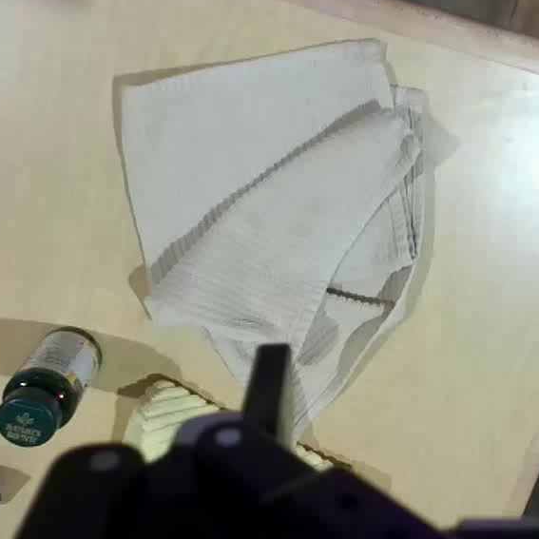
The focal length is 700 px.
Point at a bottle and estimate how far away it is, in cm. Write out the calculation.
Pixel: (43, 392)
Endpoints: (21, 367), (76, 407)
Apparent size = sqrt((76 - 21)^2 + (407 - 367)^2) = 68 px
True size: about 4.7 cm
Distance from the camera = focal length * true size / apparent size = 700 * 4.7 / 68 = 48.4 cm
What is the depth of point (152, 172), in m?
0.518
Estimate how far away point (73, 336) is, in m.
0.552
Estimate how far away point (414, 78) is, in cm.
51.7
